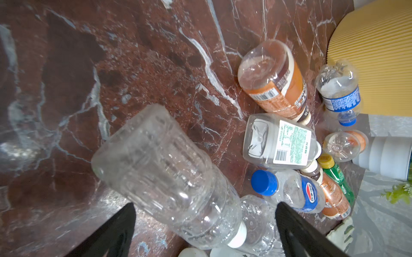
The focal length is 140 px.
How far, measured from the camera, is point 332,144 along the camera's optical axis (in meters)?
0.333

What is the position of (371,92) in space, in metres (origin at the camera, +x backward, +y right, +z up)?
(-0.301, 0.348, 0.068)

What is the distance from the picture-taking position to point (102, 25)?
0.373ft

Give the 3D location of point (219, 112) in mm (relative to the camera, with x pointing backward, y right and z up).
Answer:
(-182, 18, 19)

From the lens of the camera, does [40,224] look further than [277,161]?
No

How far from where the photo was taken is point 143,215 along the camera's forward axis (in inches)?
5.66

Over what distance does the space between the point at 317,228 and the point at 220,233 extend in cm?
43.9

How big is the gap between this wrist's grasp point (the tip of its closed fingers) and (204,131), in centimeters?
9.2

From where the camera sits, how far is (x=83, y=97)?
112mm

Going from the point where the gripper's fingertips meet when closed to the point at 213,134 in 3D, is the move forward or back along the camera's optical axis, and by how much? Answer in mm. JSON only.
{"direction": "forward", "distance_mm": 86}

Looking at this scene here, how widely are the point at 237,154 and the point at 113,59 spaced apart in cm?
17.4

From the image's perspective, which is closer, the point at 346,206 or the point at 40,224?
the point at 40,224

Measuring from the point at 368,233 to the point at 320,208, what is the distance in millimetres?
618

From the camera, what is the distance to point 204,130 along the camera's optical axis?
0.567 ft

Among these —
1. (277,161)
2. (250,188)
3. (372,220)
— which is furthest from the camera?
(372,220)

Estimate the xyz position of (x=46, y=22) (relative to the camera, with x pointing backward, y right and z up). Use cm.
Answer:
(-9.8, -10.7, 6.7)

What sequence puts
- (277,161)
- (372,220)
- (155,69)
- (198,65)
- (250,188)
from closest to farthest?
1. (155,69)
2. (198,65)
3. (277,161)
4. (250,188)
5. (372,220)

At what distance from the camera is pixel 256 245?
0.177 metres

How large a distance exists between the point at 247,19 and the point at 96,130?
0.213 meters

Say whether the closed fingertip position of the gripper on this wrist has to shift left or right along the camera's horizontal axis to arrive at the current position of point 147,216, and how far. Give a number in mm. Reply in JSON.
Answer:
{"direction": "left", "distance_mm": 58}

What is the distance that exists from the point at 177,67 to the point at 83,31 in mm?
74

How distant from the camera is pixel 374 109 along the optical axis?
321mm

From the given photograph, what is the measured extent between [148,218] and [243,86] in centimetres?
16.5

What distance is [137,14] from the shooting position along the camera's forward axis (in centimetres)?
12.5

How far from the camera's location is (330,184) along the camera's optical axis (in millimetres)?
285

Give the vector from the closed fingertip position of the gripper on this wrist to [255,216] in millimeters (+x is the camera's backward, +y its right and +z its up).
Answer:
(-92, 66, -56)

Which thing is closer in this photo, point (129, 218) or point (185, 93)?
point (129, 218)
